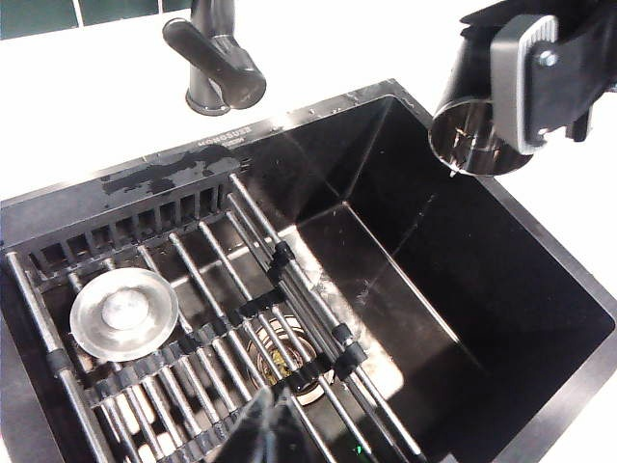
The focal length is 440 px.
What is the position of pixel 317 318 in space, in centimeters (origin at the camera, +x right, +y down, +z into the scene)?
(0.1, 7.7, 39.0)

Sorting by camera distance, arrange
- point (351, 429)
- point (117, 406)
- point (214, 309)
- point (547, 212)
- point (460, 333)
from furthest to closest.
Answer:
point (460, 333) > point (547, 212) > point (214, 309) > point (351, 429) > point (117, 406)

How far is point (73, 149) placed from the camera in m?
0.40

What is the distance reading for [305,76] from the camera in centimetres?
53.1

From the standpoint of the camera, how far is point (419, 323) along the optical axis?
60.8cm

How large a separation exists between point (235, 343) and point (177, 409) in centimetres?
7.1

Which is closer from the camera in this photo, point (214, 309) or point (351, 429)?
point (351, 429)

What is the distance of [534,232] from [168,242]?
1.274 feet

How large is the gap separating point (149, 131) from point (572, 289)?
45.4 centimetres

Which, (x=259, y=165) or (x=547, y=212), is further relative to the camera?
(x=547, y=212)

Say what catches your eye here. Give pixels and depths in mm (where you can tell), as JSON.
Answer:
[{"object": "sink", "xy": [453, 289], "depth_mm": 583}, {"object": "slatted rack", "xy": [211, 289]}, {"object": "round steel drain cover", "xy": [124, 314], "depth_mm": 376}, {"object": "mug", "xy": [472, 126], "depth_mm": 375}]

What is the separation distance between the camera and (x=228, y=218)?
48.5 cm

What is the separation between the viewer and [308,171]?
22.09 inches

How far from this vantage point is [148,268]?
0.42m

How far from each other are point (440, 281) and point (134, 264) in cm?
38.6

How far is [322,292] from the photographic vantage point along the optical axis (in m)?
0.60

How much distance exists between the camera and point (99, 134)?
41.6 centimetres

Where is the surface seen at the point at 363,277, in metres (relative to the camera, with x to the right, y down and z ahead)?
(0.068, 0.064, 0.630)
